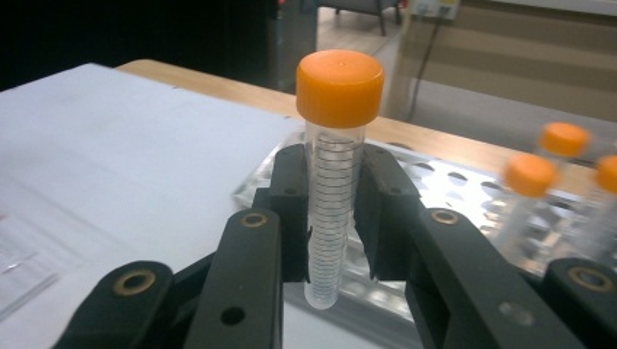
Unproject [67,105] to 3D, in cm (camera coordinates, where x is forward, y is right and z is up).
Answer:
(43.7, -33.6, 9.6)

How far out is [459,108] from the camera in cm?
201.1

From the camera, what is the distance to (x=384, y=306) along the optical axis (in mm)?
208

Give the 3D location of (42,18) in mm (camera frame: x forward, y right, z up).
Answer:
(907, -765, 451)

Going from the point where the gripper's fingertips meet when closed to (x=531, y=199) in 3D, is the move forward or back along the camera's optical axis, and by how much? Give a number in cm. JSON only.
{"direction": "forward", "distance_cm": 4.0}

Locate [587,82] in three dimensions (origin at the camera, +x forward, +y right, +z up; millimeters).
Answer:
(1173, 1041, 345)

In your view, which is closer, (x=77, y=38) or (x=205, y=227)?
(x=205, y=227)

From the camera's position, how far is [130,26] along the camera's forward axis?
1.211 metres

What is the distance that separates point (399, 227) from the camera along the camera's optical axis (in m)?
0.077

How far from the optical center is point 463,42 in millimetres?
1290

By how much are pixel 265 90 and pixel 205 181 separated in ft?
0.871

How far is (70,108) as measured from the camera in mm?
433

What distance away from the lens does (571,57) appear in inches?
45.48

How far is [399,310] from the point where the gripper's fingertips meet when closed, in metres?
0.135

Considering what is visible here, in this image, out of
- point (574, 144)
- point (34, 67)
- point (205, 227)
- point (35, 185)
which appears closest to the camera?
point (574, 144)

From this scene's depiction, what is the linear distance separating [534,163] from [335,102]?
13.5cm

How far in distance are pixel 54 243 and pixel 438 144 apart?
0.435m

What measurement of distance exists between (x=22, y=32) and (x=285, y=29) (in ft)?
3.500

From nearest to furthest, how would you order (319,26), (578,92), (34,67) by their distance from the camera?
(34,67), (578,92), (319,26)

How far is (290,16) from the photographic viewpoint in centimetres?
161.6

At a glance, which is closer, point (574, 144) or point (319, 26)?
point (574, 144)

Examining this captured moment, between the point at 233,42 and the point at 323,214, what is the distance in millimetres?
1480

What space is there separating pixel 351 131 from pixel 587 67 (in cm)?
152.6

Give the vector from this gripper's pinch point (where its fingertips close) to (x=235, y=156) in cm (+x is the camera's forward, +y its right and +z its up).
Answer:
(25.1, -9.3, 2.7)

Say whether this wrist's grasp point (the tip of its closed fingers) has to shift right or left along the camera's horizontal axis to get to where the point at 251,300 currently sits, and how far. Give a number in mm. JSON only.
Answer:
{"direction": "left", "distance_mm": 18}

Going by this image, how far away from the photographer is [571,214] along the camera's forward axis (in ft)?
0.639

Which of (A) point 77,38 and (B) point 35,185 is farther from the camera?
(A) point 77,38
